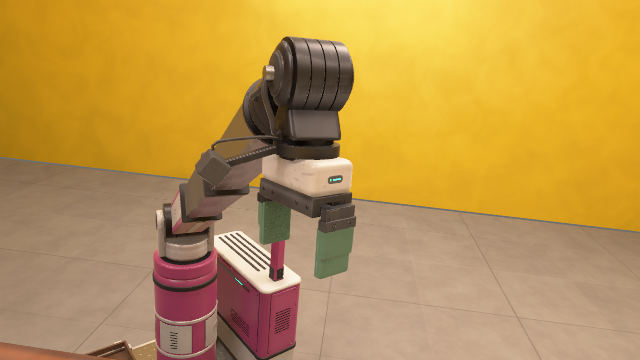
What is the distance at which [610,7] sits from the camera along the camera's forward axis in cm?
376.6

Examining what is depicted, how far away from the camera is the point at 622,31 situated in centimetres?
381.2

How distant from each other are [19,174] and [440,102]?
4.307 m

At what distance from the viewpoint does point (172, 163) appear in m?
4.643

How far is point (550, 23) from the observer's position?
12.641 ft

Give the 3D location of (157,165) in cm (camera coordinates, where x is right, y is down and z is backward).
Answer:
(-177.8, -15.9, -466.9)

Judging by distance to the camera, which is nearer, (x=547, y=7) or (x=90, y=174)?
(x=547, y=7)

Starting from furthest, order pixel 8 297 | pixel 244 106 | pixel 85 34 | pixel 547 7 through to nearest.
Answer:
1. pixel 85 34
2. pixel 547 7
3. pixel 8 297
4. pixel 244 106

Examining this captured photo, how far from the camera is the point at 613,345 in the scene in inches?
99.29

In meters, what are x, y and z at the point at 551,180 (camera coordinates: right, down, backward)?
(2.319, 0.005, -4.274)

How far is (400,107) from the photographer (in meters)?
4.213

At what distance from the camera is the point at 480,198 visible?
14.451 feet

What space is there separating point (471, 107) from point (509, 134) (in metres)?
0.466

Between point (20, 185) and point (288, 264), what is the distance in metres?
2.870

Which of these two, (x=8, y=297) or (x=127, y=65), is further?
(x=127, y=65)

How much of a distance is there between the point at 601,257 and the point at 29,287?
169.87 inches

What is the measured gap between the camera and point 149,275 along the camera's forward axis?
2.802 meters

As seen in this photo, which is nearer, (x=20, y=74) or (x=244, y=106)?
(x=244, y=106)

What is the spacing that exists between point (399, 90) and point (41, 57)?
145.90 inches

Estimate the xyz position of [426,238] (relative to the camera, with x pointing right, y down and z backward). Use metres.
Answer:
(0.932, 0.512, -3.732)

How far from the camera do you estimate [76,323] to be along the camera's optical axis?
2.299 meters

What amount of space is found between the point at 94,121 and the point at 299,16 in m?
2.474

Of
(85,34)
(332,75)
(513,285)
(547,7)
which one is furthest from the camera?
(85,34)
